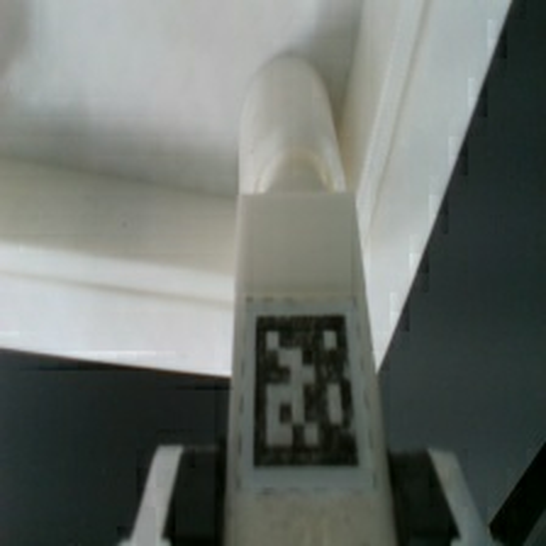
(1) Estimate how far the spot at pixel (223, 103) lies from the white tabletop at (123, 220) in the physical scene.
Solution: It comes to 40 millimeters.
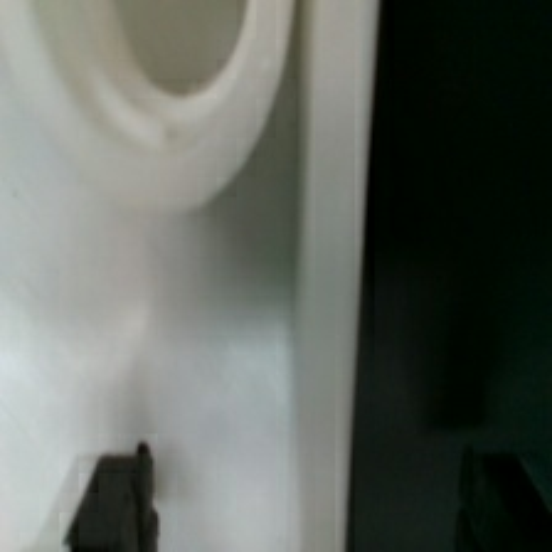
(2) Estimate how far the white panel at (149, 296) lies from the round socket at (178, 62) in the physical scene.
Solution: It comes to 27 millimeters.
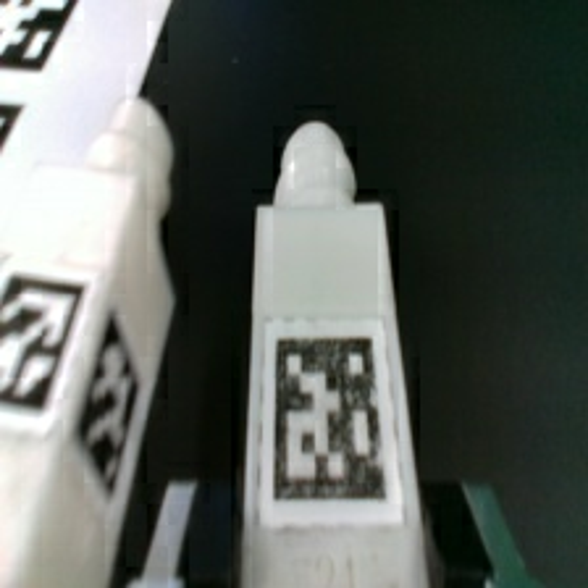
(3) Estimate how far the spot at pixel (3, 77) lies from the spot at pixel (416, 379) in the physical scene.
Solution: It comes to 176 millimeters.
